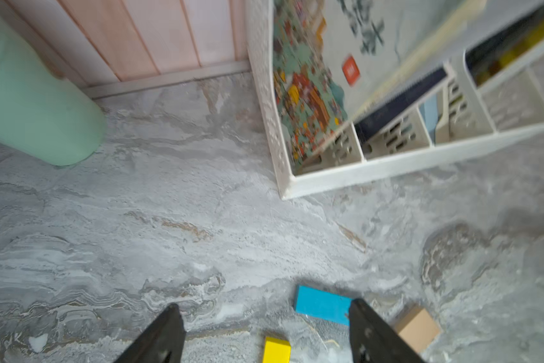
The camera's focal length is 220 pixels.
fingertips to the teal block at (321, 304), forward component along the gripper's pointing direction only?
[a] 8.1 in [b] 4.4 in
b
fingertips to the yellow block at (276, 354), forward component along the gripper's pointing direction only?
[a] 5.5 in [b] 3.1 in
b
State whether the teal block at (321, 304) appears left or right of the gripper.
[a] right [b] left
a
Is it a move to the right to line the TCP up with the yellow block at (276, 354)?
[a] Yes [b] No
a
For the gripper to line up with the yellow block at (276, 354), what vertical move in the gripper frame is needed?
[a] 7.4 in up [b] 7.4 in down
b
